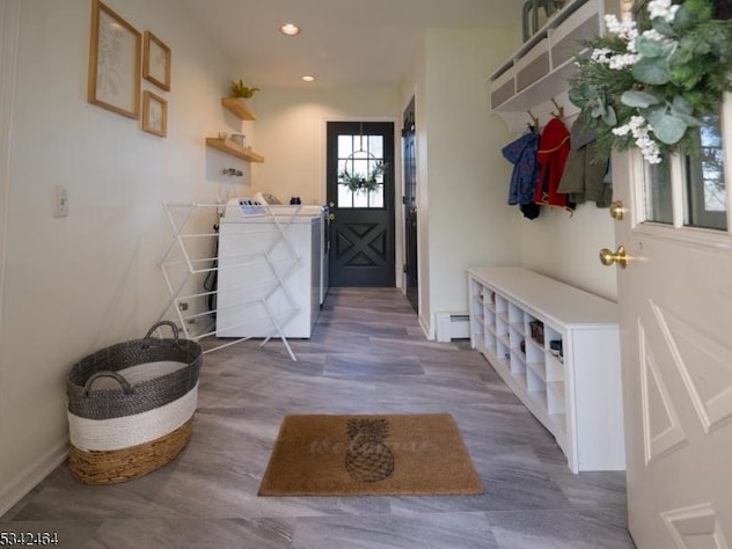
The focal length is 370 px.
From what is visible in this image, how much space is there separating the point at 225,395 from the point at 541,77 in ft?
8.14

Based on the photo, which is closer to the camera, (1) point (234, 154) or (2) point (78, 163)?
(2) point (78, 163)

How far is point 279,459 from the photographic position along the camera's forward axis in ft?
4.92

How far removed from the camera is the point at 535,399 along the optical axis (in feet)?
5.90

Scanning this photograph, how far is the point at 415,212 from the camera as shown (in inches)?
145

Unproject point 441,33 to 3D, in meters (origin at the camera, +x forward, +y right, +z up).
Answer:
(2.94, 0.60, 1.90)

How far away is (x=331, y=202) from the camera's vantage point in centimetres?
482

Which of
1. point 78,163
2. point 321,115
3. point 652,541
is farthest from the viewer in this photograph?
point 321,115

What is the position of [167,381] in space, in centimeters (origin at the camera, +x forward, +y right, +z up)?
(143, -76, -41)

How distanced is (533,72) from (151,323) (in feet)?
8.93

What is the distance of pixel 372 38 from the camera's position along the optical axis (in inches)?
127

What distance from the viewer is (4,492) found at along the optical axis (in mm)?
1252

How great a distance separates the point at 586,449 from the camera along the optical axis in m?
1.43

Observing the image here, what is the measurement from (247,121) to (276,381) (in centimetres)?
325

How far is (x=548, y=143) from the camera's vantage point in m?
2.27

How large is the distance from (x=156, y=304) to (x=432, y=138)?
231cm

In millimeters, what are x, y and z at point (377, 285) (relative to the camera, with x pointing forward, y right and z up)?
(4957, 145, -146)

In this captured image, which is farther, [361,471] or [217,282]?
[217,282]

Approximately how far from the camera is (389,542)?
1.12 meters

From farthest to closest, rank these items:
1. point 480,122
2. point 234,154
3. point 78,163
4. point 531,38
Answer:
1. point 234,154
2. point 480,122
3. point 531,38
4. point 78,163

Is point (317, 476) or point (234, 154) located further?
point (234, 154)

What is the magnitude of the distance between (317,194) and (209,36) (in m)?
2.04

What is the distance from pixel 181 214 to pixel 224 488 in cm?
191
